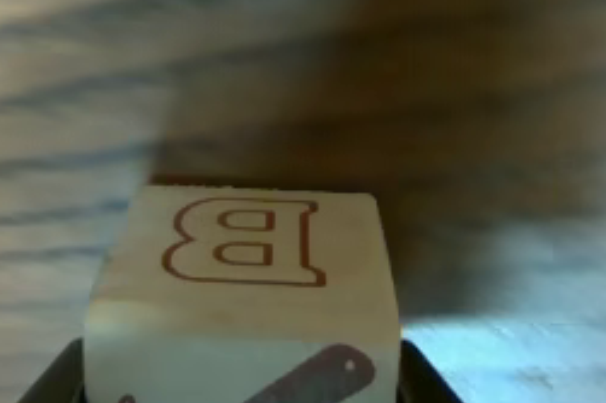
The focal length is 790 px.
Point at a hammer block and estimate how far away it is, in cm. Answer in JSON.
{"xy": [240, 331], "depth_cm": 7.3}
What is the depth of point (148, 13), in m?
0.099
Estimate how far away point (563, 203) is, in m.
0.097
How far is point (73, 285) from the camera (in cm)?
11.4
